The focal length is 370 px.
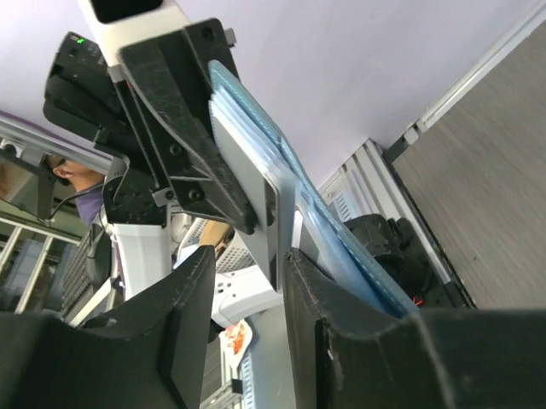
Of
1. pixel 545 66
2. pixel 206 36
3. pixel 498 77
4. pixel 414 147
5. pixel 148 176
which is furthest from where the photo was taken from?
pixel 414 147

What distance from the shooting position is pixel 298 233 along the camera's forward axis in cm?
14.9

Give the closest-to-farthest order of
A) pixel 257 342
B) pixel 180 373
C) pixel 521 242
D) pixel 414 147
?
1. pixel 180 373
2. pixel 521 242
3. pixel 414 147
4. pixel 257 342

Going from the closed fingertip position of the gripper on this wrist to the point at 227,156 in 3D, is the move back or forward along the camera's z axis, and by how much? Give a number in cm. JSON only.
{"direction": "forward", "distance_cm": 2.4}

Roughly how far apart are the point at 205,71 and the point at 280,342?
63.9 cm

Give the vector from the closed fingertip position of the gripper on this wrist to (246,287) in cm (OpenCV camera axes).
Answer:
(-2.5, 9.0, 33.7)

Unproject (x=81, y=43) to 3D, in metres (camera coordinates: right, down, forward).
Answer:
(-0.139, -0.118, 0.261)

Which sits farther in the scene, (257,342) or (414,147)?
(257,342)

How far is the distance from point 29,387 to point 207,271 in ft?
0.29

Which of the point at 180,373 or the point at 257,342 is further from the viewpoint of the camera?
the point at 257,342

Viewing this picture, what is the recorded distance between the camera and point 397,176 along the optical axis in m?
0.66

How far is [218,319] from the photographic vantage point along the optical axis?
489mm

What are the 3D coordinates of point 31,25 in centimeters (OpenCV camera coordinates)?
(-34.7, -25.9, 51.2)

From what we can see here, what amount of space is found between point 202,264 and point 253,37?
54.6 cm

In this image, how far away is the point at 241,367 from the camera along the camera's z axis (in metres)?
0.81

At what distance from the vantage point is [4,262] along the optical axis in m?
3.48

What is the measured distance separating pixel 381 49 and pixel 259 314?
1.919 ft

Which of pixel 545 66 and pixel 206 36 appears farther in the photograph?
pixel 545 66

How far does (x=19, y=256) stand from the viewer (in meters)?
3.62

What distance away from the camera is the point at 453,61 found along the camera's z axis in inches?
25.84

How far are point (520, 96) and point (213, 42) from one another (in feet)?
1.58

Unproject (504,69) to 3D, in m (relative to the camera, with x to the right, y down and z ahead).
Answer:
(0.334, -0.195, 0.549)

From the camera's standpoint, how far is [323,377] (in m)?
0.06

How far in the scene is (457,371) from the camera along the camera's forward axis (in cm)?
3.1

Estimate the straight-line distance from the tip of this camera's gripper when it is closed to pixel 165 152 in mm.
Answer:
97

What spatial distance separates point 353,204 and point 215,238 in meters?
0.42

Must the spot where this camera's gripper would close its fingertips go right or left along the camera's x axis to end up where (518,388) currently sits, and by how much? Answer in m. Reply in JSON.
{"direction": "right", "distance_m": 0.031}
